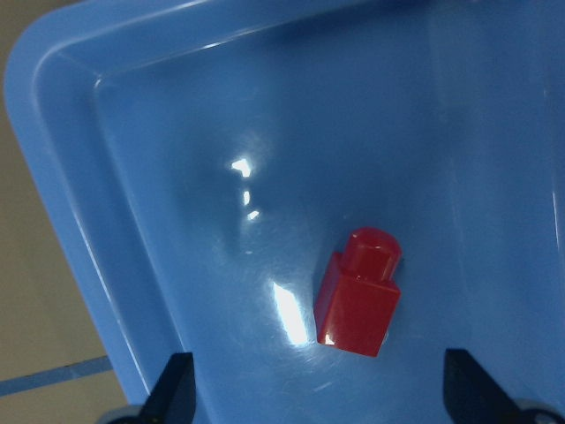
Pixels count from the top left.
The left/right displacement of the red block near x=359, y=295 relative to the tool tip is 22 millimeters to the right.
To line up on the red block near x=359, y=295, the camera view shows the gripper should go up.
